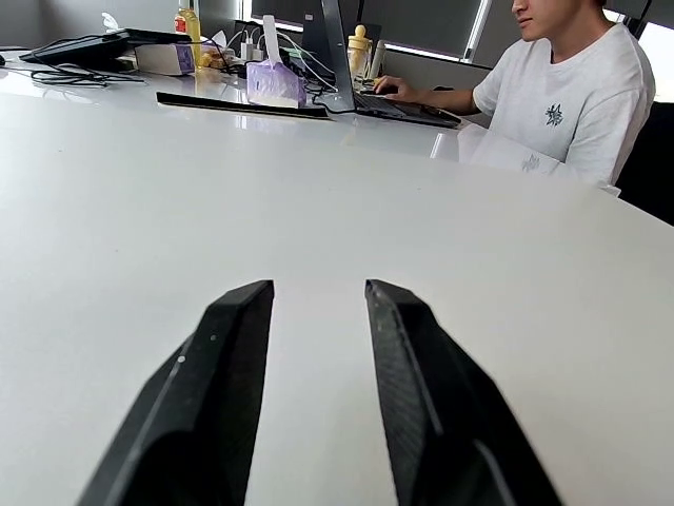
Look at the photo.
Pick the nearer of the spot at pixel (338,78) and the spot at pixel (15,450).
The spot at pixel (15,450)

Pick the nearer of the spot at pixel (420,353) and the spot at pixel (367,247).
The spot at pixel (420,353)

Pick the nearer of the spot at pixel (506,64) and the spot at pixel (83,52).
The spot at pixel (83,52)

